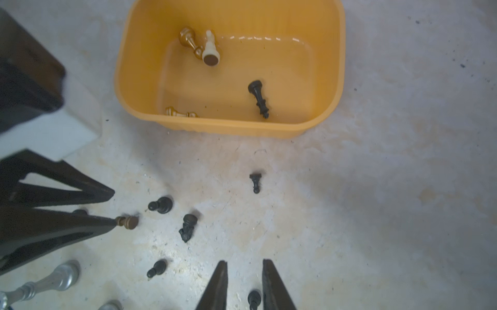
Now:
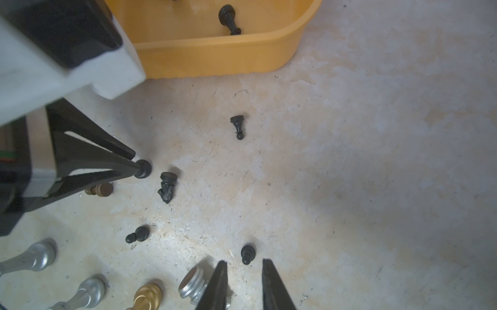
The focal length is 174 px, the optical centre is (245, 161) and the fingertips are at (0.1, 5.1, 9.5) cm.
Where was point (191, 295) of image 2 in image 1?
out of view
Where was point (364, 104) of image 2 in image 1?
[367, 176]
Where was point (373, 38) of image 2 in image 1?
[378, 120]
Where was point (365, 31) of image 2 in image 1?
[371, 113]
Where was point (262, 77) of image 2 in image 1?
[280, 140]
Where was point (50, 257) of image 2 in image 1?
[74, 278]
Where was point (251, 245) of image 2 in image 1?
[257, 292]
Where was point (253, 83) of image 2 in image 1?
[272, 144]
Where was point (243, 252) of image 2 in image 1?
[250, 299]
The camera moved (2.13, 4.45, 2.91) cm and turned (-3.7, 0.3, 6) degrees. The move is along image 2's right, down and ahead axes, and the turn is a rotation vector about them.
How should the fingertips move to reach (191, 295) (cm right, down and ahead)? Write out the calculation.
Match in image 1: out of view, so can't triangulate
Estimated depth ~ 16.4 cm
Right of the camera ~ -5.1 cm
Down from the camera ~ 11.8 cm
From the fingertips = (right, down, depth) - fingertips = (-5.1, 11.8, 16.4) - (0.1, 5.1, 9.5) = (-5.2, 6.7, 6.9) cm
Is that point where the fingertips would close? no
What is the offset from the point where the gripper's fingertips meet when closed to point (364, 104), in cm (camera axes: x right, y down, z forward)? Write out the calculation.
Match in image 1: (367, 176)
Lens distortion: small, but non-square pixels can throw off triangulation
Estimated depth ~ 18.6 cm
Right of the camera ~ 12.7 cm
Down from the camera ~ -5.7 cm
From the fingertips = (right, down, depth) - fingertips = (12.7, -5.7, 18.6) - (0.1, 5.1, 9.5) = (12.6, -10.8, 9.1) cm
Is that point where the fingertips would close? no
